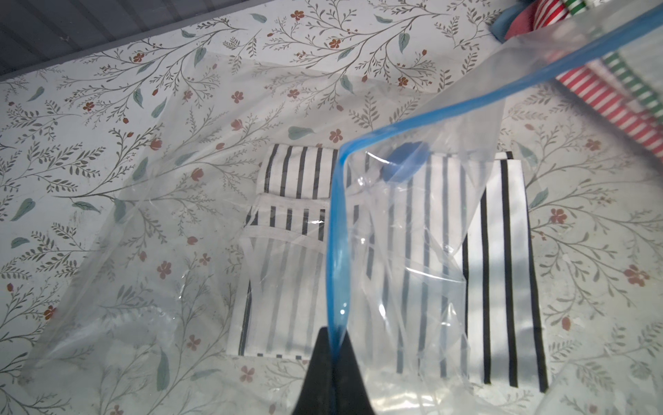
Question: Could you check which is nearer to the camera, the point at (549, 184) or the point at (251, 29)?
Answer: That's the point at (549, 184).

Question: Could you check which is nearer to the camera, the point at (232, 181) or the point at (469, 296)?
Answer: That's the point at (469, 296).

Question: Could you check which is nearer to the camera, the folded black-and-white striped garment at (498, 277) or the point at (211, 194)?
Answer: That's the folded black-and-white striped garment at (498, 277).

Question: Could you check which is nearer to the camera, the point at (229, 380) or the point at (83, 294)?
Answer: That's the point at (229, 380).

